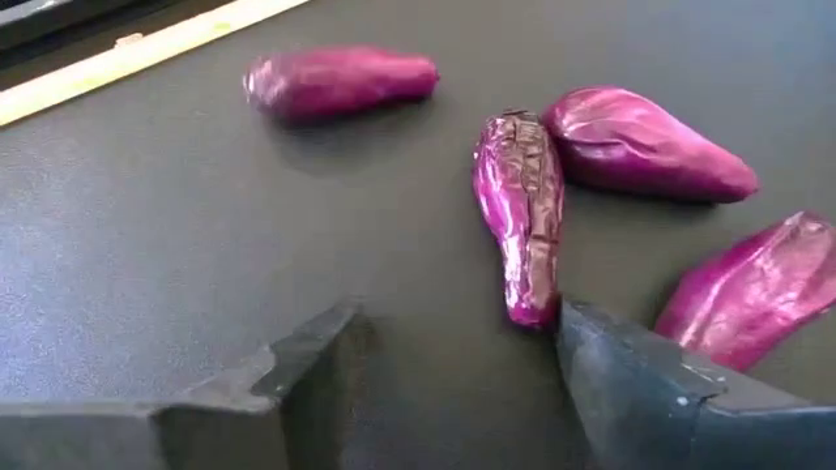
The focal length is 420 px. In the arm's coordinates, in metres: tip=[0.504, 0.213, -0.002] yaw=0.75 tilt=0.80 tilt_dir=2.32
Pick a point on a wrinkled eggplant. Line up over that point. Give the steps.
Wrinkled eggplant: pixel (520, 208)
Spot straight below the gripper: (460, 313)
Gap right in the image ~ 0.015 m
Gap up in the image ~ 0.022 m
Image right, in the arm's axes = (cos(yaw), sin(yaw)) = (cos(0.75), sin(0.75)) = (0.732, 0.682)
Image up, in the arm's axes = (-sin(yaw), cos(yaw)) = (-0.682, 0.732)
Move = gap right * image right + gap up * image up = 0.015 * (0.732, 0.682) + 0.022 * (-0.682, 0.732) = (-0.004, 0.026) m
New position = tip + move = (0.504, 0.213) + (-0.004, 0.026) = (0.500, 0.239) m
Distance to move = sqrt((-0.004)**2 + 0.026**2) = 0.026 m
Lined up before moving (within 0.02 m)? 0.026 >= 0.02, so no
